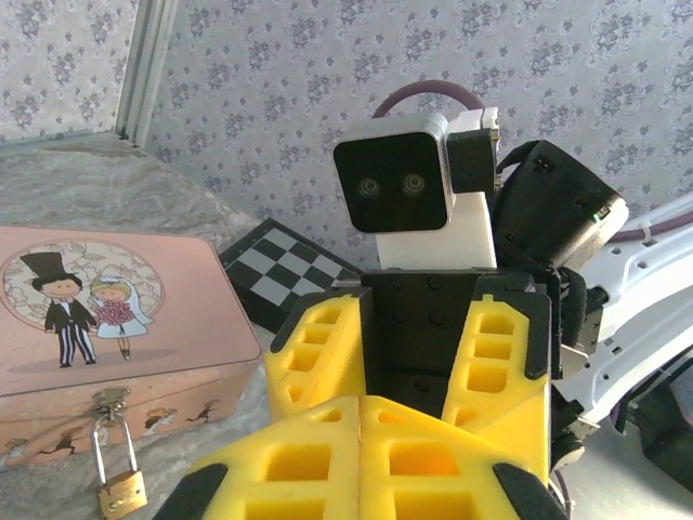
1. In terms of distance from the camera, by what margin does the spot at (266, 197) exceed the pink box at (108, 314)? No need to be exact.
0.47m.
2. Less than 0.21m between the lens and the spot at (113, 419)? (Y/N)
N.
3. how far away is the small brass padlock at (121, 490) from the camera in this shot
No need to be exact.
0.30m.
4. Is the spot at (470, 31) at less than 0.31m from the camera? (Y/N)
N.
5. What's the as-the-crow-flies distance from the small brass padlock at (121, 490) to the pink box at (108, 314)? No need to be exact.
0.13m.
